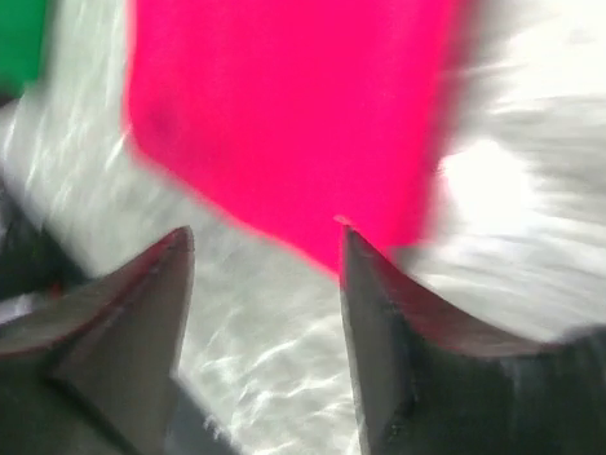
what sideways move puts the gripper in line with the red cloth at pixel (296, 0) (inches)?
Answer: Right 0.4 inches
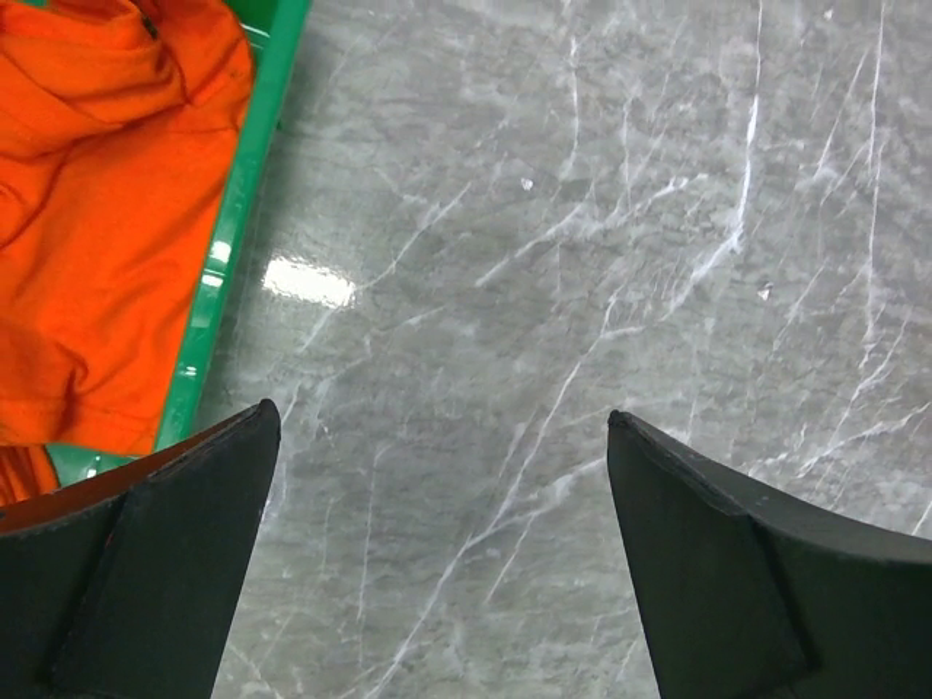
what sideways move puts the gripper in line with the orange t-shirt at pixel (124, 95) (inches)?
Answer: Left 5.7 inches
